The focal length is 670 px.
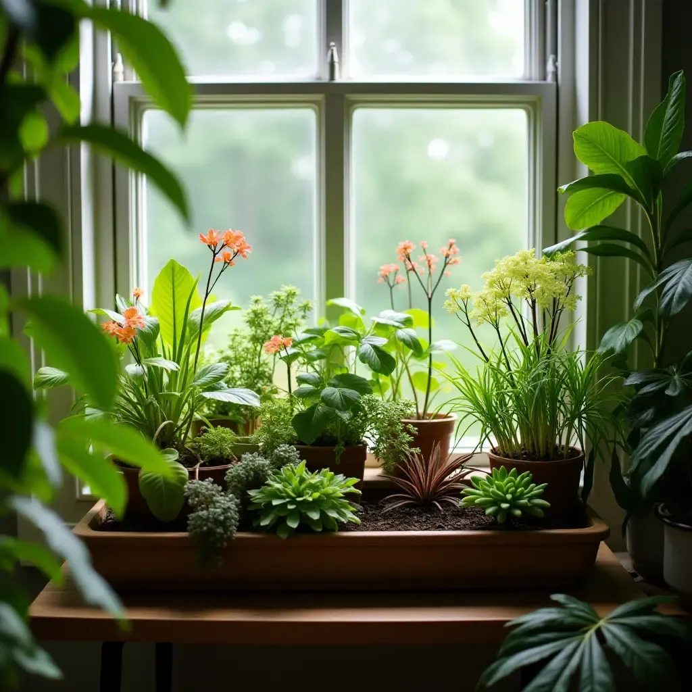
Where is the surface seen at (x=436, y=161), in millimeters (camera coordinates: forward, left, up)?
(1710, -233, 475)

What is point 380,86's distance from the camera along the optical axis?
5.36 ft

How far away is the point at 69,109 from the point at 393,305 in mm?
1151

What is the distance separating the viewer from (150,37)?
1.78ft

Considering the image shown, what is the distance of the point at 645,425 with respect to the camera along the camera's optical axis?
1201 millimetres

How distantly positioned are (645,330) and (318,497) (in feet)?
2.77

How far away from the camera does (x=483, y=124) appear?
5.58ft

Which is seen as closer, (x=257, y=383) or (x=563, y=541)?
(x=563, y=541)

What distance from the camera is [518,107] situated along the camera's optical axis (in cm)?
168

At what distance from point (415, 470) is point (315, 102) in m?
0.94

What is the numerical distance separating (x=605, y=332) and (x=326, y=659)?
1016 millimetres

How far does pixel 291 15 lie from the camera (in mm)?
1681

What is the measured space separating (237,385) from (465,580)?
2.22 ft

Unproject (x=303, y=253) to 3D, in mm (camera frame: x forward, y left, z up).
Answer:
(1729, 111, 240)

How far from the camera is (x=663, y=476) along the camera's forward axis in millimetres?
1223

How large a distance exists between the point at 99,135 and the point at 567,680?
89cm

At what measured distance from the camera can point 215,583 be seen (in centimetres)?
122

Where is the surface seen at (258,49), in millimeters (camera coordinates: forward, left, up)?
(1684, 221, 749)

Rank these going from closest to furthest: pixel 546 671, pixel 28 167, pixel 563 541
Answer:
pixel 546 671
pixel 563 541
pixel 28 167

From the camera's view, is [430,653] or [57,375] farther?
[430,653]

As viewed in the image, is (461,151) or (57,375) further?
(461,151)

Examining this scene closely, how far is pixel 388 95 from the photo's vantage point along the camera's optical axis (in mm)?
1648

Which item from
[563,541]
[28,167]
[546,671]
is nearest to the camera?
[546,671]
